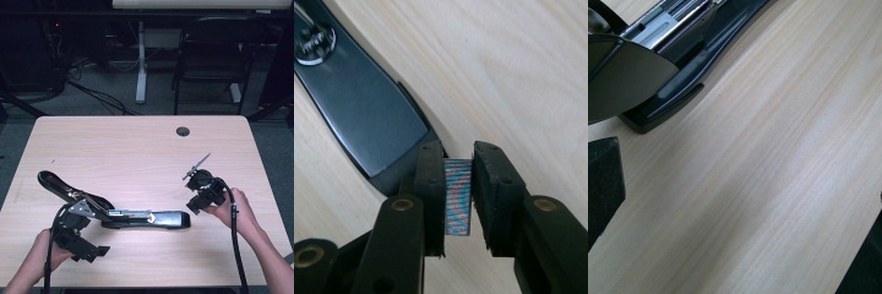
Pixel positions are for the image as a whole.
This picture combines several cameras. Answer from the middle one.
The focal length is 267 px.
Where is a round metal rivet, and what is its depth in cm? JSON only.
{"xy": [315, 46], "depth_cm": 15.4}
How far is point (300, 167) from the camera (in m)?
0.168
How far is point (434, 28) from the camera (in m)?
0.167
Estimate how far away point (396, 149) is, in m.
0.148
